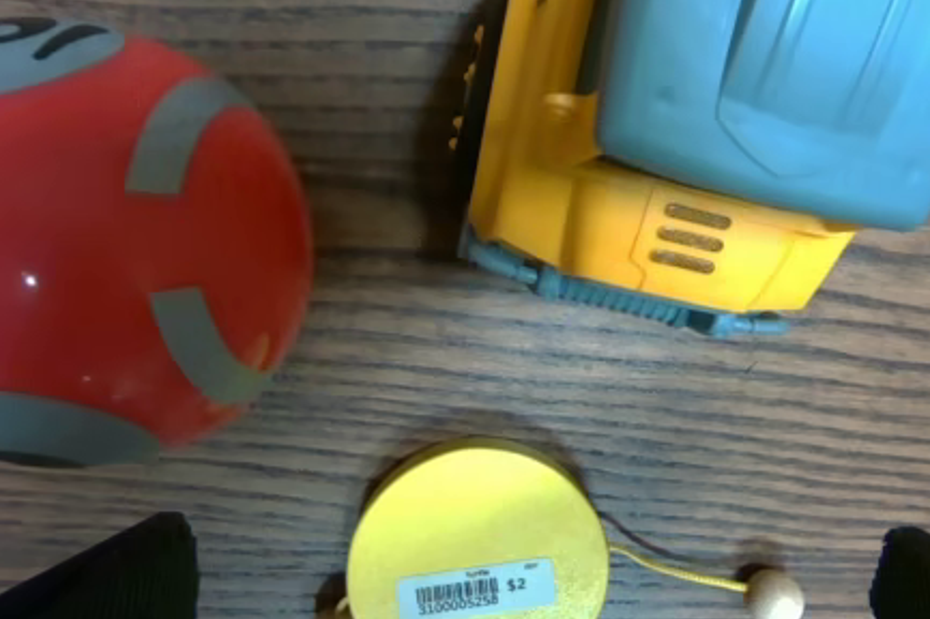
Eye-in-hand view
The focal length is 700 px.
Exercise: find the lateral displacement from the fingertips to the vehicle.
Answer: 0.019 m to the right
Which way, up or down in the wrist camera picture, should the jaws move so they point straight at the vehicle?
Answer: up
